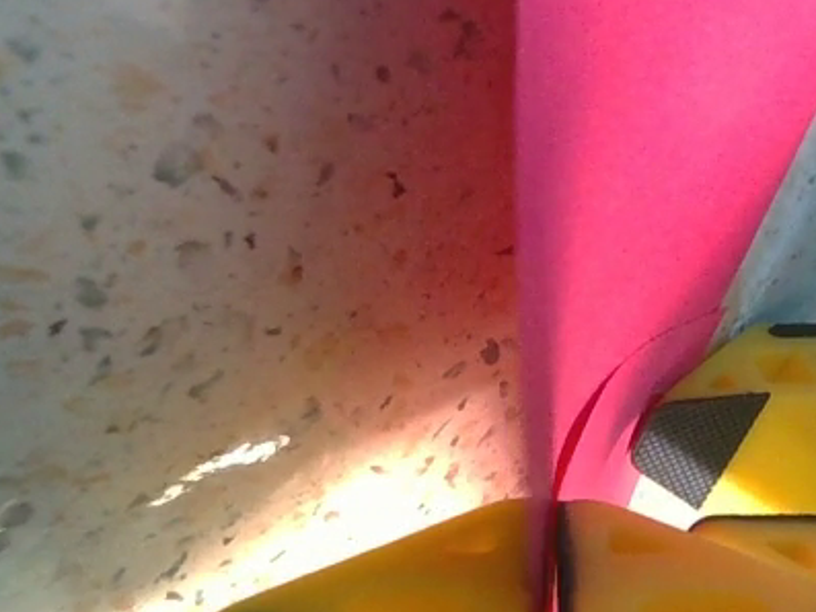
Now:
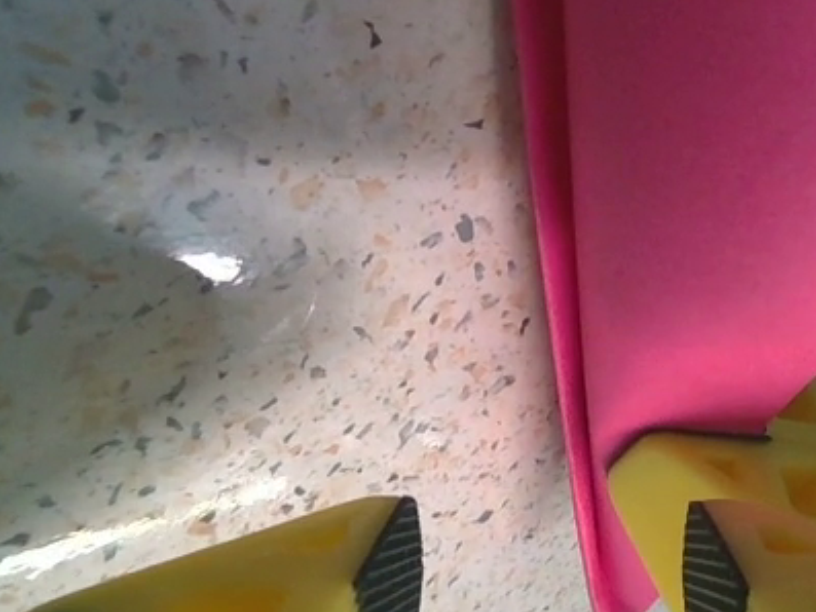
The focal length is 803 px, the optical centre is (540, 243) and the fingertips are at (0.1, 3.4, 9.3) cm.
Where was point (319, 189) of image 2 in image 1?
[335, 346]
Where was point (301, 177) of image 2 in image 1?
[314, 338]
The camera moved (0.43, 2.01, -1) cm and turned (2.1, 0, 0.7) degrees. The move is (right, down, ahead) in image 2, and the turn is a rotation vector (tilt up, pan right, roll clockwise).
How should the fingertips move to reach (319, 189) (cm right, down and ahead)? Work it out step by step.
Same point in image 1: (335, 346)
Lens distortion: small
With the camera's turn undone = (335, 346) rotated by (-2.1, 0, -0.7) degrees = (335, 379)
Disparity in y = 379 - 189 = 190 px
Pixels from centre = 379 - 243 = 136 px
Depth = (focal length · move down - pixels from centre · move ahead) / disparity = (803 · 2.01 - 136 · (-1)) / 190 = (1614.03 - (-136)) / 190 = 1750.03 / 190 = 9.2 cm
Right of the camera = (x - centre x) · depth / focal length = (319 - 540) · 9.2 / 803 = -2.5 cm
Down from the camera = (y - centre y) · depth / focal length = (189 - 243) · 9.2 / 803 = -0.6 cm
Offset = (right, down, depth) - fingertips = (-2.5, -0.6, 9.2) - (0.1, 3.4, 9.3) = (-2.6, -4.0, -0.1) cm
Is that point where the fingertips would close? no
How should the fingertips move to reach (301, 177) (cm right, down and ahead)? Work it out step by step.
Same point in image 1: (314, 338)
Lens distortion: small
With the camera's turn undone = (314, 338) rotated by (-2.1, 0, -0.7) degrees = (314, 371)
Disparity in y = 371 - 177 = 194 px
Pixels from centre = 371 - 243 = 128 px
Depth = (focal length · move down - pixels from centre · move ahead) / disparity = (803 · 2.01 - 128 · (-1)) / 194 = (1614.03 - (-128)) / 194 = 1742.03 / 194 = 9.0 cm
Right of the camera = (x - centre x) · depth / focal length = (301 - 540) · 9.0 / 803 = -2.7 cm
Down from the camera = (y - centre y) · depth / focal length = (177 - 243) · 9.0 / 803 = -0.7 cm
Offset = (right, down, depth) - fingertips = (-2.7, -0.7, 9.0) - (0.1, 3.4, 9.3) = (-2.8, -4.1, -0.3) cm
Is that point where the fingertips would close? no
